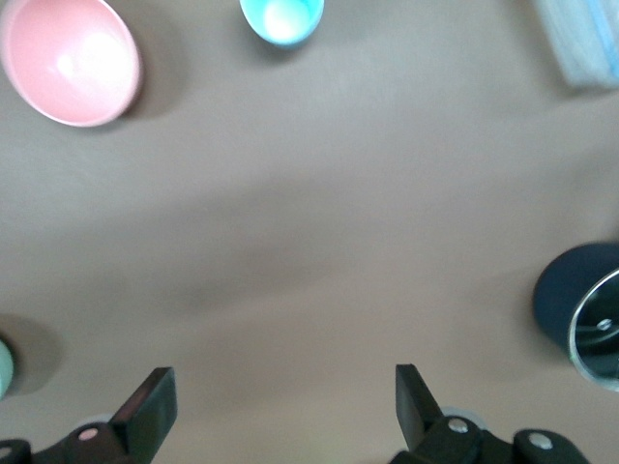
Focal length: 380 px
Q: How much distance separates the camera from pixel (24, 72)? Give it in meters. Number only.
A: 0.398
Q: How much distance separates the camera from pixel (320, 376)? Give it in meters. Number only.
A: 0.549
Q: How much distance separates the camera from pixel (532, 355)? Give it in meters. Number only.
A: 0.539
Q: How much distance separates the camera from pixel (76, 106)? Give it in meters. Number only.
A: 0.422
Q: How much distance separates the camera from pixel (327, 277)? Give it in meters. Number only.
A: 0.504
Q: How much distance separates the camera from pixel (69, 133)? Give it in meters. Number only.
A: 0.452
